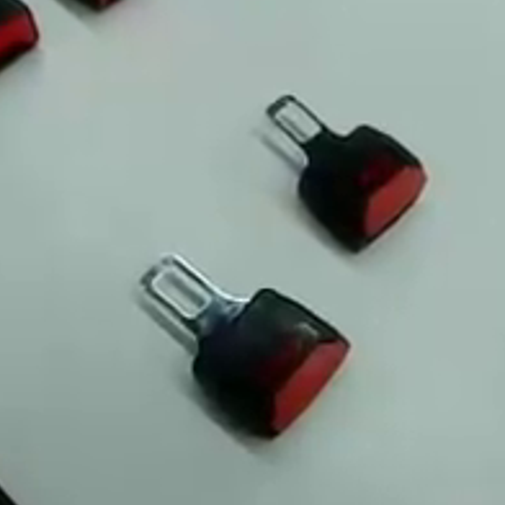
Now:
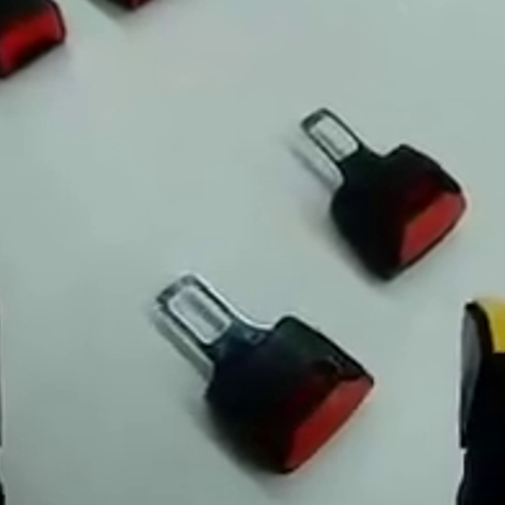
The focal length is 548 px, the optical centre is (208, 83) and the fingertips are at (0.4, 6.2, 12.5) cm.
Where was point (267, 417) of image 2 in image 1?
[251, 385]
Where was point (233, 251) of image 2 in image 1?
[208, 232]
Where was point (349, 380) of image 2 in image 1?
[325, 344]
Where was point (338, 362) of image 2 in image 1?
[315, 328]
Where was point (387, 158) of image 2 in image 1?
[348, 138]
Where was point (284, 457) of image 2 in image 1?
[270, 421]
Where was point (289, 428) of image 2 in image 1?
[272, 394]
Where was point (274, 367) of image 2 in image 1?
[254, 337]
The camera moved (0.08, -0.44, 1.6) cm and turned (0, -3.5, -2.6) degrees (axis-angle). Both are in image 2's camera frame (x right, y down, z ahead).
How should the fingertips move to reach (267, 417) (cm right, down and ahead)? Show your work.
In image 1: (251, 385)
Lens distortion: too large to triangulate
Depth by eye: about 16.9 cm
Right of the camera: about 2.1 cm
Down from the camera: about 12.0 cm
Offset = (right, down, depth) - fingertips = (2.1, 12.0, 16.9) - (0.4, 6.2, 12.5) = (1.7, 5.8, 4.4) cm
Between the fingers? no
